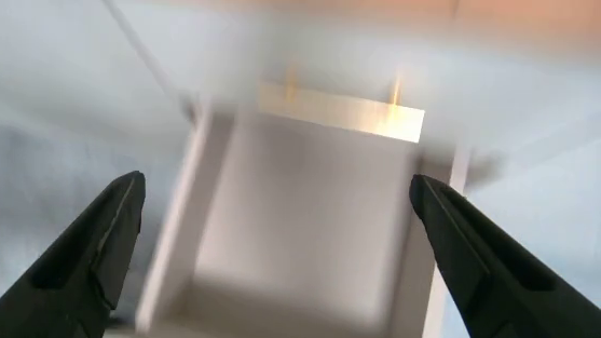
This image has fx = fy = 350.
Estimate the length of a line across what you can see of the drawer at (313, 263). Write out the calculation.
Real size ≈ 32.4 cm
Opposite edges: (161, 236), (435, 285)
Size in the image = √((435 − 161)² + (285 − 236)²) = 278 px
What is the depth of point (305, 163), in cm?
55.2
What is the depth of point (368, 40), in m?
0.22
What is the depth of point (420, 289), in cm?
42.5
